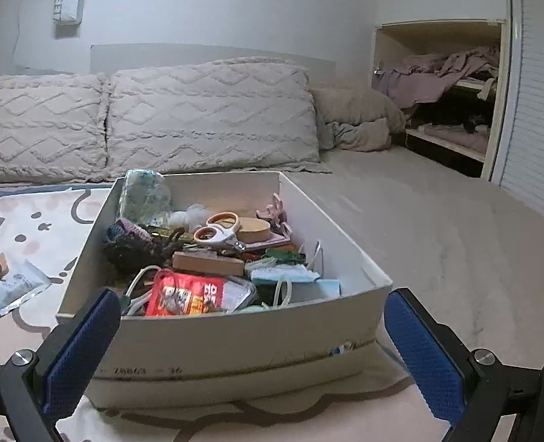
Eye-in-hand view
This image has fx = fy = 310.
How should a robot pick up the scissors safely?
Grip the handles, keeping clear of the blades.
Please compute the straight-line distance between the white cardboard box located at (231, 339) and the red snack packet located at (191, 293). Report lengths in cm.
7.2 cm
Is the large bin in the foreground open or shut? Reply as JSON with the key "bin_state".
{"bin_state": "open"}
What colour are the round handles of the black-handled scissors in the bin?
They're not black; they're white and orange.
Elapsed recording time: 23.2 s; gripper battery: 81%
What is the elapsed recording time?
The elapsed recording time is 23.2 seconds.
How far does the camera sit from the point at (21, 286), in cm?
30.2 cm
